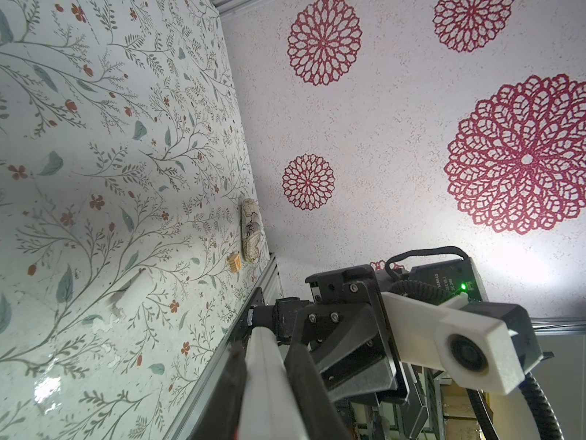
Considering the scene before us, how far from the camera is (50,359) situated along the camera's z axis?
7.40 inches

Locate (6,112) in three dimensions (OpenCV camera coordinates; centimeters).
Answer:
(-23.4, -8.3, 17.9)

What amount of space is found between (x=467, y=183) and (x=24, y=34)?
2.996 ft

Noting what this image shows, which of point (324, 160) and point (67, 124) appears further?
point (324, 160)

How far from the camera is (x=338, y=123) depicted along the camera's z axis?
755 millimetres

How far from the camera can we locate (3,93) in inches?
7.02

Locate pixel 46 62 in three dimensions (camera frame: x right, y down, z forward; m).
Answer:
(-0.236, -0.142, 0.214)

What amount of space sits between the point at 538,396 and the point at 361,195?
2.215 feet

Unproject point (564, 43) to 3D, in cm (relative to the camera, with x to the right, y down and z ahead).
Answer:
(63.7, -38.9, 64.0)

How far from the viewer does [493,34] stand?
65.5 centimetres

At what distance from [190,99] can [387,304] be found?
471 mm

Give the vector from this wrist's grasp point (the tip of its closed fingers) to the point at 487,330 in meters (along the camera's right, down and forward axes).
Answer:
(0.112, 0.005, 0.047)

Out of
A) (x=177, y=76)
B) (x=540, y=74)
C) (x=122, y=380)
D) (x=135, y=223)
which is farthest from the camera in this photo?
(x=540, y=74)

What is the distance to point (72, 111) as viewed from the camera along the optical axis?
0.23 metres

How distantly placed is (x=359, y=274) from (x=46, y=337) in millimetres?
265

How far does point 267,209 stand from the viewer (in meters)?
0.85

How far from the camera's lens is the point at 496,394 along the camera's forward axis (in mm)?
143

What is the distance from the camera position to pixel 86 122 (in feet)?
0.81

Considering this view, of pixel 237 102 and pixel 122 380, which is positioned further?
pixel 237 102

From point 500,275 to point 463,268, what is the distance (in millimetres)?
714

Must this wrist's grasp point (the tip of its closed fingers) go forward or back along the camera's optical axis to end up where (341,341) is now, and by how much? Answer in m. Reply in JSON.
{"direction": "forward", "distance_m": 0.078}

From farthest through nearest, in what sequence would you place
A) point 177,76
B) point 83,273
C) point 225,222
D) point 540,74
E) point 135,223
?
point 540,74
point 225,222
point 177,76
point 135,223
point 83,273

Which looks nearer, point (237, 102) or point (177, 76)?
point (177, 76)

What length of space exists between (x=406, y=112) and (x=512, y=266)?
0.52 m

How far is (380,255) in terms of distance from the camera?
0.83 metres

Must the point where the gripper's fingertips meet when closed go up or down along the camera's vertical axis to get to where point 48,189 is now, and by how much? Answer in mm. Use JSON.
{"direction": "up", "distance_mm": 75}

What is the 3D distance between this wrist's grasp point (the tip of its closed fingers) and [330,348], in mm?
87
